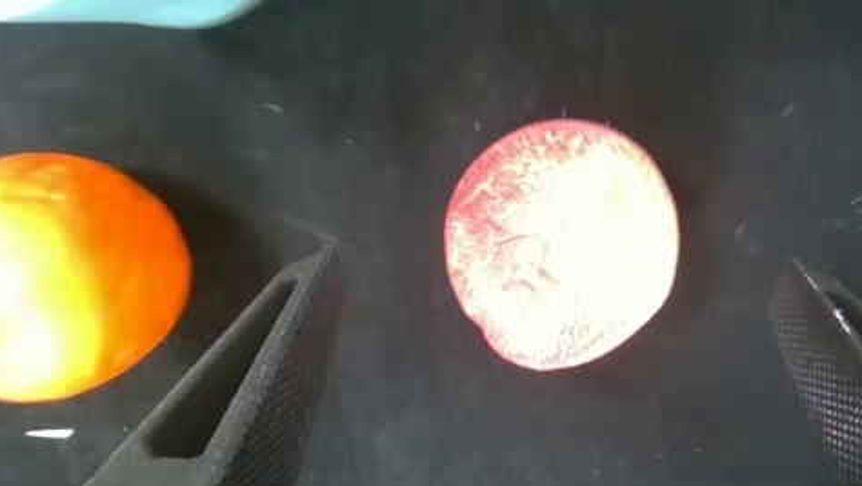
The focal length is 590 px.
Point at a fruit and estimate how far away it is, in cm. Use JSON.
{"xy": [62, 253], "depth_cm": 15.8}
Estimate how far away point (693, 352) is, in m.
0.225
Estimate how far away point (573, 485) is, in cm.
25.3
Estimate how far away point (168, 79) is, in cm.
19.3
